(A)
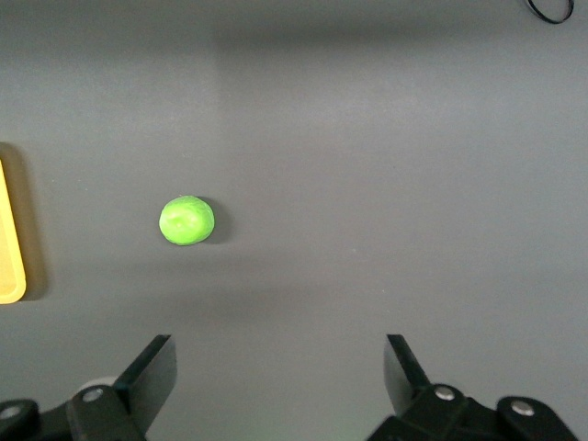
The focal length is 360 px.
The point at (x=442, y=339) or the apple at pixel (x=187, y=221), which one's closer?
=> The apple at pixel (x=187, y=221)
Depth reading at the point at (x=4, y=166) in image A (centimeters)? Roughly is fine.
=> 56 cm
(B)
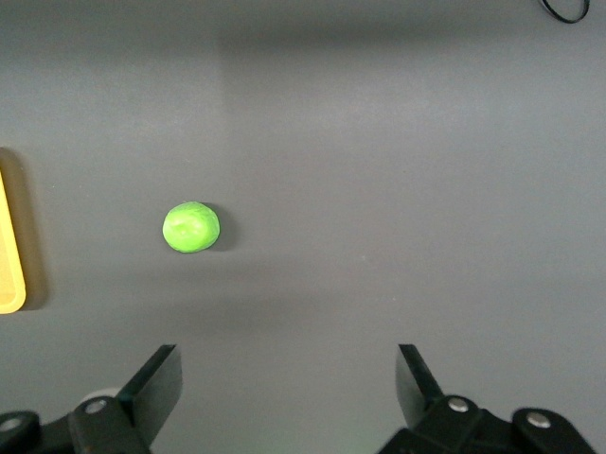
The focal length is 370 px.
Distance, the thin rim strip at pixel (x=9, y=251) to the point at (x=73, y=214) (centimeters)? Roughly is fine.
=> 11 cm
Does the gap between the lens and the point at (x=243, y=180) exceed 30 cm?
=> Yes
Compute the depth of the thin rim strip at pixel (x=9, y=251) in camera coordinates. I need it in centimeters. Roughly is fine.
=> 56 cm
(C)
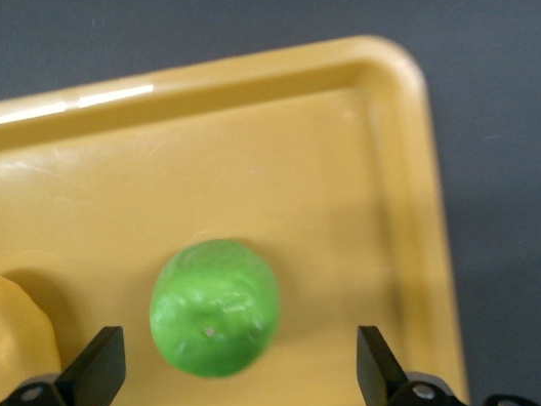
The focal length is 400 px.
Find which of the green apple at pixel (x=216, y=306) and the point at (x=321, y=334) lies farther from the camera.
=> The point at (x=321, y=334)
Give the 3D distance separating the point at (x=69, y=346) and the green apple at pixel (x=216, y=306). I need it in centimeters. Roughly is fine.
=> 14 cm
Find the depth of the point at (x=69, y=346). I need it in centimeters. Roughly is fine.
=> 27 cm
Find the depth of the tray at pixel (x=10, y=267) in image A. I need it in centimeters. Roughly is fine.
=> 59 cm
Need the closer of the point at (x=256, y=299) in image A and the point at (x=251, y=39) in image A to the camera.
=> The point at (x=251, y=39) in image A
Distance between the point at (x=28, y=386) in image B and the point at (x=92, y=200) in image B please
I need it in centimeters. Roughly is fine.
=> 36 cm
